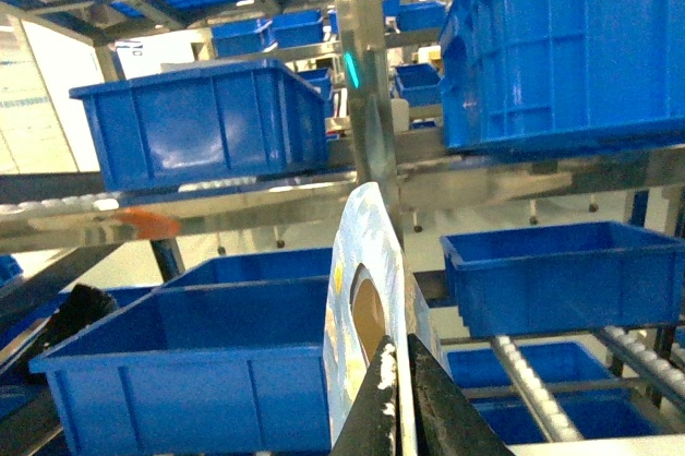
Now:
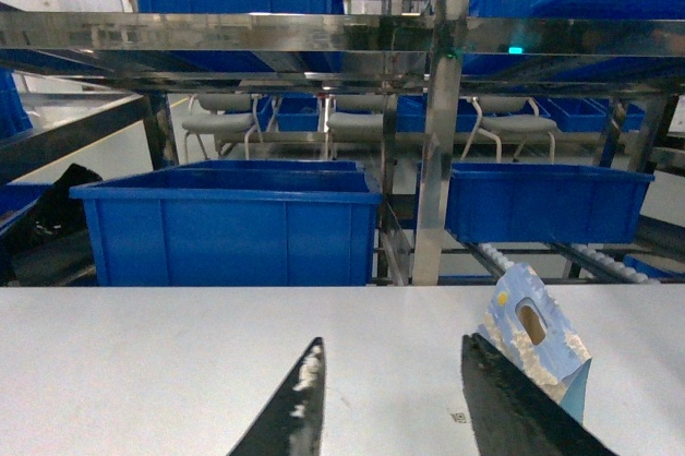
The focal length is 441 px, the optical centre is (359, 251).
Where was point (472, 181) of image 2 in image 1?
[478, 272]
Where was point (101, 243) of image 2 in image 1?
[67, 412]
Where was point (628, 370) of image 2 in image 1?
out of view
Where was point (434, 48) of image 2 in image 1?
hidden
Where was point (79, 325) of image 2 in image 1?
out of view
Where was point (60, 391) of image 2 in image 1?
out of view
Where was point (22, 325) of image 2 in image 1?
out of view
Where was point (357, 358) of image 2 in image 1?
out of view
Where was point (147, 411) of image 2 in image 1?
out of view
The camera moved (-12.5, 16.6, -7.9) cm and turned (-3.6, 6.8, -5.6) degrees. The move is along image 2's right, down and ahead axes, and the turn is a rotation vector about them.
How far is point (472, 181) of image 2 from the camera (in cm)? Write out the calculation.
In image 1: (478, 272)
Lens distortion: small
Corrected for the turn = (478, 272) rotated by (3.6, -6.8, 5.6) degrees = (422, 253)
Disparity in y = 253 − 181 = 72 px
Pixels from centre = 253 − 251 = 2 px
Depth = (focal length × move down − pixels from centre × move ahead) / disparity = (441 × 16.6 − 2 × (-7.9)) / 72 = (7320.6 − (-15.8)) / 72 = 7336.4 / 72 = 101.9 cm
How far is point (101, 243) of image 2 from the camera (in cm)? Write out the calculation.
In image 1: (67, 412)
Lens distortion: small
Corrected for the turn = (67, 412) rotated by (3.6, -6.8, 5.6) degrees = (-23, 361)
Disparity in x = -23 − 101 = -124 px
Pixels from centre = -23 − 359 = -382 px
Depth = (focal length × move right − pixels from centre × move ahead) / disparity = (441 × (-12.5) − (-382) × (-7.9)) / (-124) = (-5512.5 − 3017.8) / (-124) = -8530.3 / (-124) = 68.8 cm
